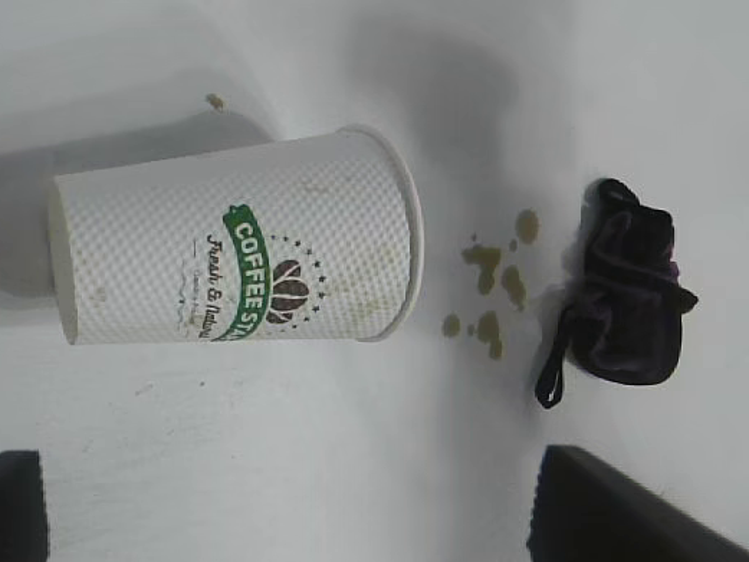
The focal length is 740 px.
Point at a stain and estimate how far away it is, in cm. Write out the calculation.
Pixel: (485, 258)
Edge pixels: (477, 245), (495, 283)
Apparent span = sqrt((495 - 477)^2 + (283 - 245)^2) = 42 px
Real span: about 2.2 cm
Depth = focal length * real span / apparent span = 740 * 2.2 / 42 = 38.8 cm
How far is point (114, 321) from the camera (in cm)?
23.4
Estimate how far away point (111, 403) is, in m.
0.322
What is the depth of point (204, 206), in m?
0.233
